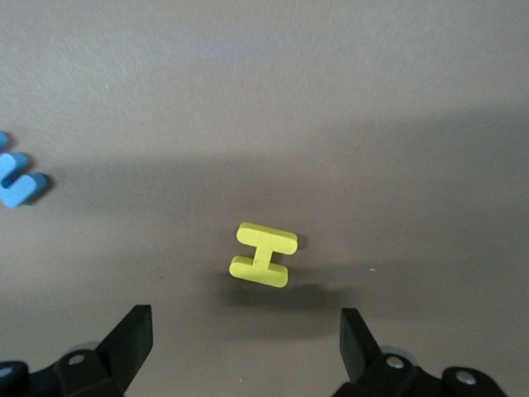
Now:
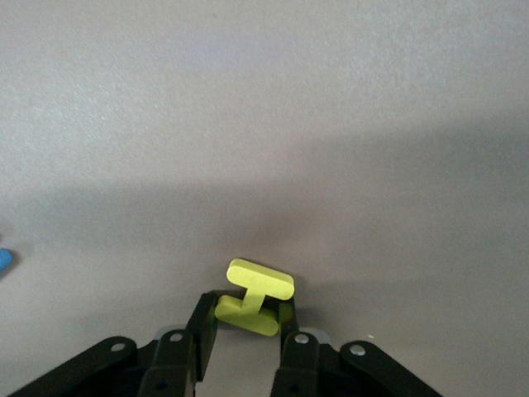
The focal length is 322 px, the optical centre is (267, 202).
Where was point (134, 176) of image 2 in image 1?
[163, 109]
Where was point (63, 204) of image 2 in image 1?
[95, 133]
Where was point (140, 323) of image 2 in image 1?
[163, 249]
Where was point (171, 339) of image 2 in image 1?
on the gripper
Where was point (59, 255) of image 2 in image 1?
[91, 182]
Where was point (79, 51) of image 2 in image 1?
out of view
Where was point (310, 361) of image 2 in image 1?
on the gripper
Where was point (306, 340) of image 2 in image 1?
on the gripper
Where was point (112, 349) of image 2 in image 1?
on the gripper
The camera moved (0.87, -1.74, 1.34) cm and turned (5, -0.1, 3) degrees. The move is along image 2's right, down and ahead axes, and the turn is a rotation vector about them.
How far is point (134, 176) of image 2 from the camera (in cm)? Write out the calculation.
In image 1: (163, 109)
Lens distortion: small
Without the rotation = (163, 109) rotated by (-5, 0.1, -3) degrees = (162, 144)
Parallax in y = 144 − 176 = -32 px
Pixels from centre = 144 − 202 = -58 px
Depth = (focal length × move down − pixels from centre × move ahead) / parallax = (322 × (-1.74) − (-58) × 1.34) / (-32) = (-560.28 − (-77.72)) / (-32) = -482.56 / (-32) = 15.1 cm
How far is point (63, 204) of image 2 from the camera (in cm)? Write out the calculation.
In image 1: (95, 133)
Lens distortion: small
Without the rotation = (95, 133) rotated by (-5, 0.1, -3) degrees = (95, 171)
Parallax in y = 171 − 204 = -33 px
Pixels from centre = 171 − 202 = -31 px
Depth = (focal length × move down − pixels from centre × move ahead) / parallax = (322 × (-1.74) − (-31) × 1.34) / (-33) = (-560.28 − (-41.54)) / (-33) = -518.74 / (-33) = 15.7 cm
